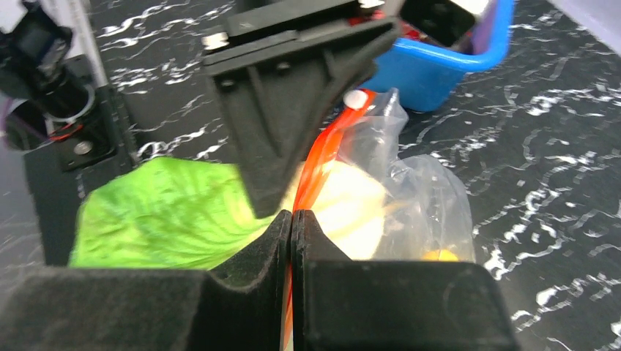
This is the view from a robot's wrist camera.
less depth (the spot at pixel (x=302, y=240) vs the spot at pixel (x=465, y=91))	spot at pixel (x=302, y=240)
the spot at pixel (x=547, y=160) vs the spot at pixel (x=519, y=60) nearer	spot at pixel (x=547, y=160)
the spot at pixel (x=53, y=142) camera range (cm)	42.2
